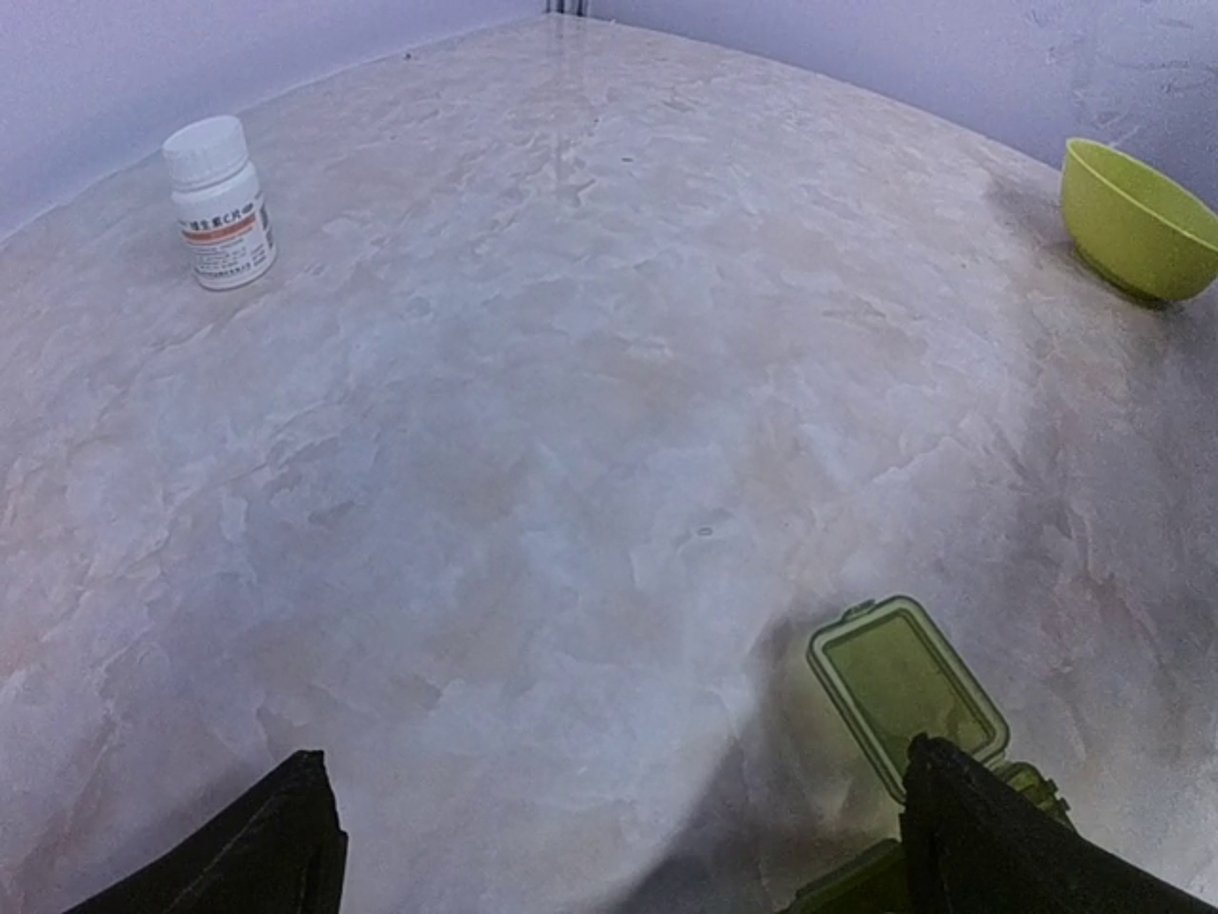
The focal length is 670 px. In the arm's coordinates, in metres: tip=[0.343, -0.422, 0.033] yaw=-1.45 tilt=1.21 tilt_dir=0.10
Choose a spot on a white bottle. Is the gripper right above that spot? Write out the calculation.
White bottle: at (217, 195)
Spot straight below the gripper: (611, 823)
Error right in the picture ≈ -0.135 m
Error up in the picture ≈ 0.168 m
Picture right, in the arm's axes = (cos(yaw), sin(yaw)) = (cos(-1.45), sin(-1.45)) = (0.121, -0.993)
Picture up, in the arm's axes = (-sin(yaw), cos(yaw)) = (0.993, 0.121)
Move = error right × picture right + error up × picture up = -0.135 × (0.121, -0.993) + 0.168 × (0.993, 0.121) = (0.150, 0.154) m
Goal = tip + move = (0.343, -0.422) + (0.150, 0.154) = (0.493, -0.268) m
Distance to move = √(0.150² + 0.154²) = 0.215 m
Lined up (within 0.02 m)? 0.215 ≥ 0.02, so no
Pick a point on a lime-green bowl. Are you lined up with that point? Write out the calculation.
Lime-green bowl: at (1144, 233)
Spot straight below the gripper: (611, 823)
Error right in the picture ≈ 0.246 m
Error up in the picture ≈ 0.204 m
Picture right, in the arm's axes = (cos(yaw), sin(yaw)) = (cos(-1.45), sin(-1.45)) = (0.121, -0.993)
Picture up, in the arm's axes = (-sin(yaw), cos(yaw)) = (0.993, 0.121)
Move = error right × picture right + error up × picture up = 0.246 × (0.121, -0.993) + 0.204 × (0.993, 0.121) = (0.232, -0.220) m
Goal = tip + move = (0.343, -0.422) + (0.232, -0.220) = (0.575, -0.642) m
Distance to move = √(0.232² + (-0.220)²) = 0.320 m
Lined up (within 0.02 m)? 0.320 ≥ 0.02, so no
